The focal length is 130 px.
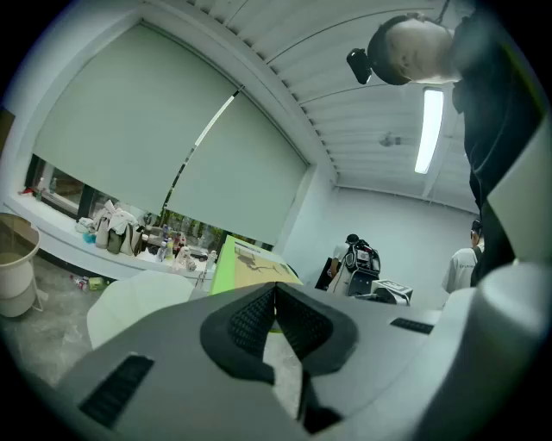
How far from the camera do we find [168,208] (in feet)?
3.54

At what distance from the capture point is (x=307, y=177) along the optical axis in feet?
8.07

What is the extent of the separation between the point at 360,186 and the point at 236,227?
284.8 cm

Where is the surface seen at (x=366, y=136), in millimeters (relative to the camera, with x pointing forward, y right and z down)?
(1659, 1485, -1354)

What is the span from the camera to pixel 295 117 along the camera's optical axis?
1606 mm

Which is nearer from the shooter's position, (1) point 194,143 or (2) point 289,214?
(1) point 194,143

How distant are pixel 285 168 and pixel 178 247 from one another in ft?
6.28

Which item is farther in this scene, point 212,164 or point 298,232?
point 298,232

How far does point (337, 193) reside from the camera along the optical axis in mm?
3081

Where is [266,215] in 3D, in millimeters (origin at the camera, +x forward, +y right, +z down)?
(2030, -126, -55)

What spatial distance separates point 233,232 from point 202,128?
127.9 centimetres

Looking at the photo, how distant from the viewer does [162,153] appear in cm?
92.5

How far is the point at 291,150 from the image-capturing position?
211.0cm

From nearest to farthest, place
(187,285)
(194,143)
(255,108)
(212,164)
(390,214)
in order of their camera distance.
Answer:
(187,285), (194,143), (212,164), (255,108), (390,214)

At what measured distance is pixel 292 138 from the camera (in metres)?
2.02

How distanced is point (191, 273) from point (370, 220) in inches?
129.51

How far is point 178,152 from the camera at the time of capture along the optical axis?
1028 mm
